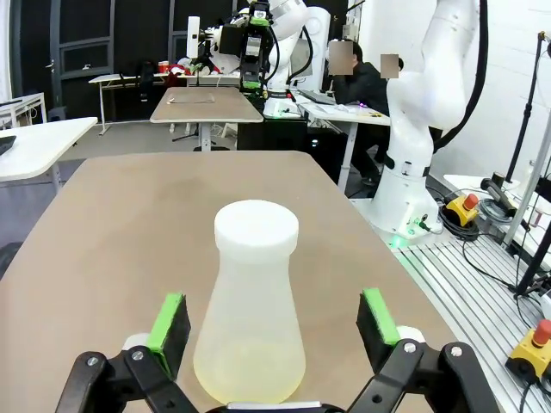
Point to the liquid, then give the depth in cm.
(250, 377), 21 centimetres
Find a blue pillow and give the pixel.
not in this picture
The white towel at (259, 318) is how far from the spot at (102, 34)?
no white towel in view
